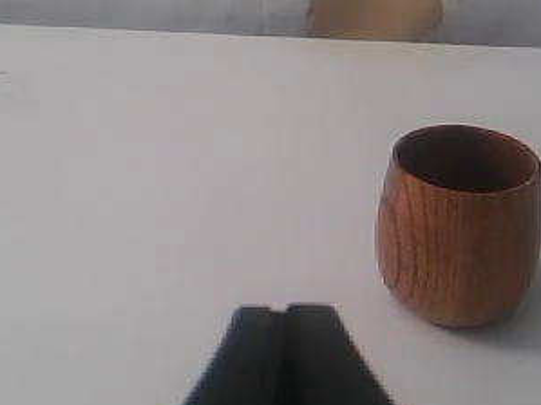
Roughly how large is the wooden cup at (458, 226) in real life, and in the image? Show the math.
Physical span ≈ 9.6 cm
Edges: (458, 127), (458, 326)
Span in pixels = 326 - 127 = 199 px
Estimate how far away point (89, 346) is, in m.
0.401
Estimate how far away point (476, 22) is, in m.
0.748
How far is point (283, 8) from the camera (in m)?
0.757
